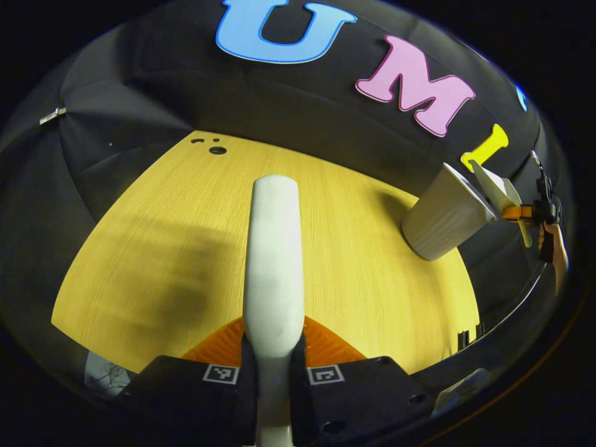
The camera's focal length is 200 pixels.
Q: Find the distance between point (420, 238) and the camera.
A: 18.4 inches
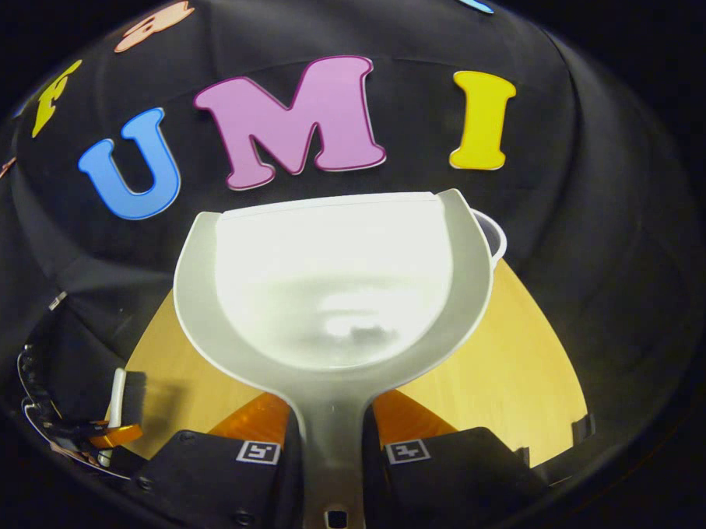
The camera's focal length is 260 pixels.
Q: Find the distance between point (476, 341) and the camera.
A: 14.4 inches
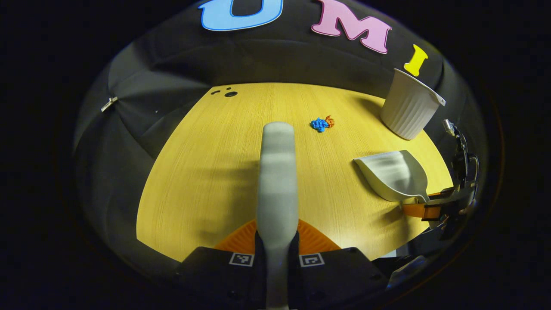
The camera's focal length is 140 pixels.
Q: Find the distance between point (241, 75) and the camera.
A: 20.2 inches
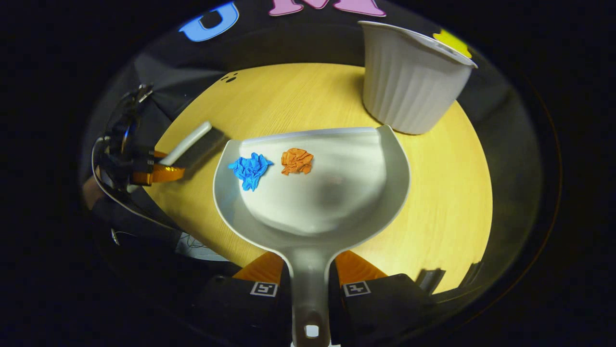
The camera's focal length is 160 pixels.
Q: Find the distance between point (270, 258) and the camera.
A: 4.3 inches
